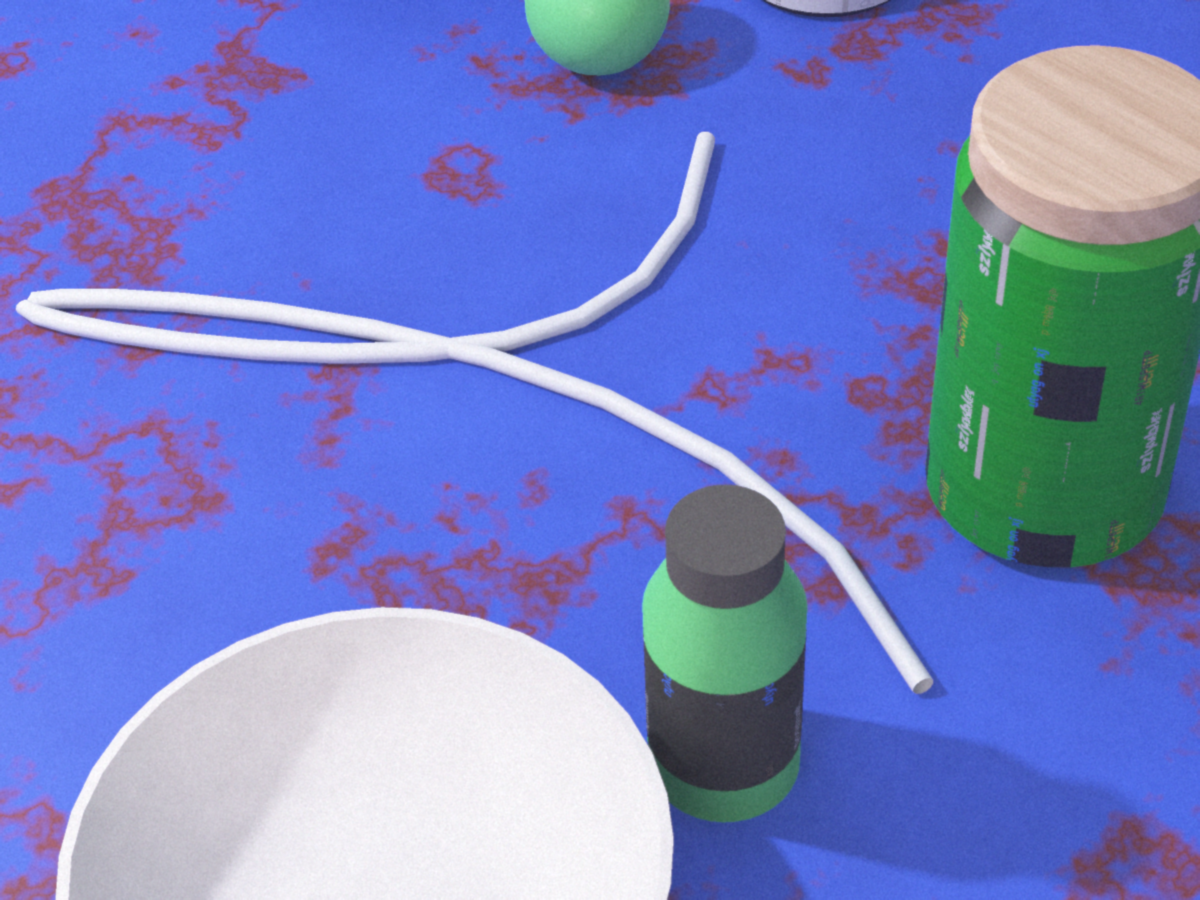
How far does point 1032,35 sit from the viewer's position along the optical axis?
858 mm

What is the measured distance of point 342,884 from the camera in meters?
0.612

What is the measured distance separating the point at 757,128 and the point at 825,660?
0.242 m

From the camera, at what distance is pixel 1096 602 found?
26.51 inches

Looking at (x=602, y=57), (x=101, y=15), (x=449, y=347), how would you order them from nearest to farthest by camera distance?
(x=449, y=347)
(x=602, y=57)
(x=101, y=15)

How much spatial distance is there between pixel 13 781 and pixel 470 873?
0.135 metres

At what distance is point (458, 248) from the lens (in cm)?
78.9

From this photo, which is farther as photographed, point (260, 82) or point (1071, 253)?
point (260, 82)

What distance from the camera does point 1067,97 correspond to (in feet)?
1.985

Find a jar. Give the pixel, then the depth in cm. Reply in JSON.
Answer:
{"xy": [1069, 307], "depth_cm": 59.9}

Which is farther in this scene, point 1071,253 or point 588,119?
point 588,119

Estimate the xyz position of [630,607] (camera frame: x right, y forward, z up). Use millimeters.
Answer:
(9, 678, -47)

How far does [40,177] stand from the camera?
0.822 meters

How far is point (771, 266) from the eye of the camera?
777 mm

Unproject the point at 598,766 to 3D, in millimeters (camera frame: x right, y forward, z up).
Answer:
(0, 604, -84)

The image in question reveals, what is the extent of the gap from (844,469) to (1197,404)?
0.381ft

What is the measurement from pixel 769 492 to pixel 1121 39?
269 millimetres

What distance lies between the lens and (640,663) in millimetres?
664
